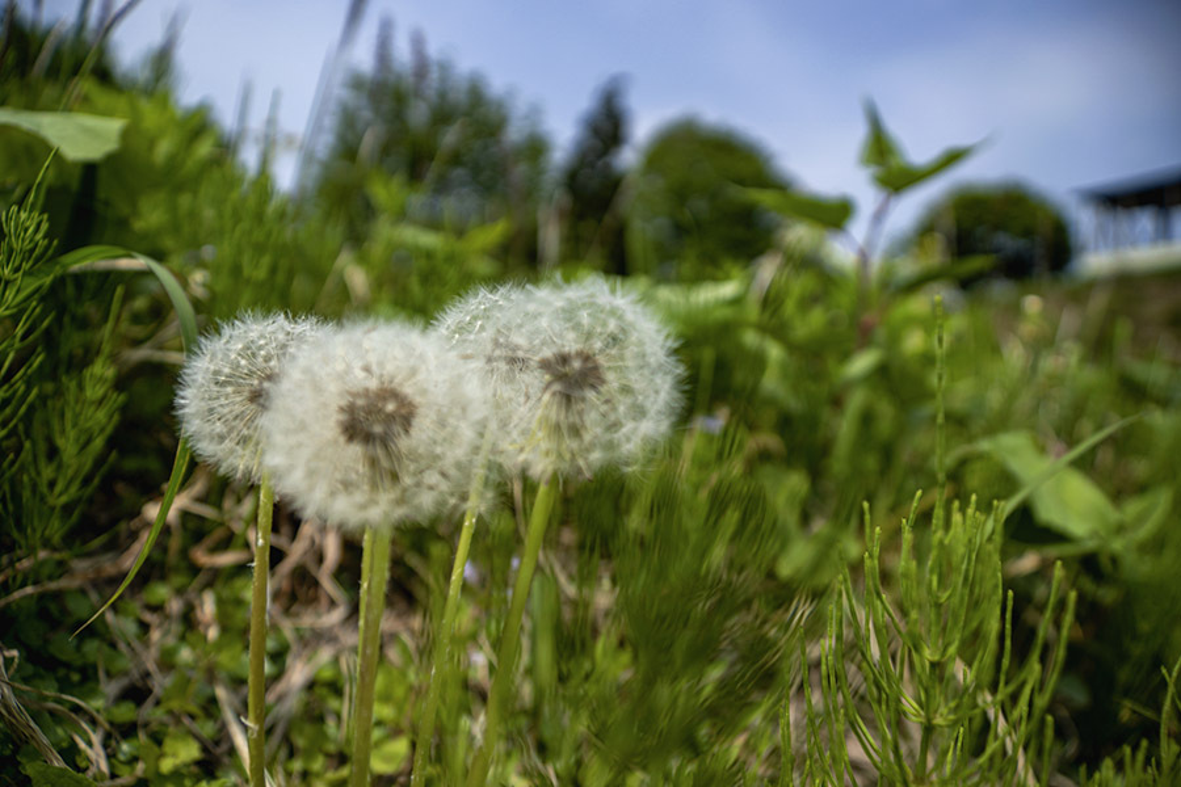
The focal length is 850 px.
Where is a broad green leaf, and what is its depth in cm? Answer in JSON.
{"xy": [1055, 488], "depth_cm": 27.2}
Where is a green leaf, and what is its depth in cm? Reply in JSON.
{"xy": [154, 533], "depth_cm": 14.2}
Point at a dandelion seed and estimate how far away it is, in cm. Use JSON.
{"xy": [568, 373], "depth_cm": 14.6}
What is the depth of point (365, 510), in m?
0.13
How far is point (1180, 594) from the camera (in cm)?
27.6
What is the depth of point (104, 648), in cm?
21.4
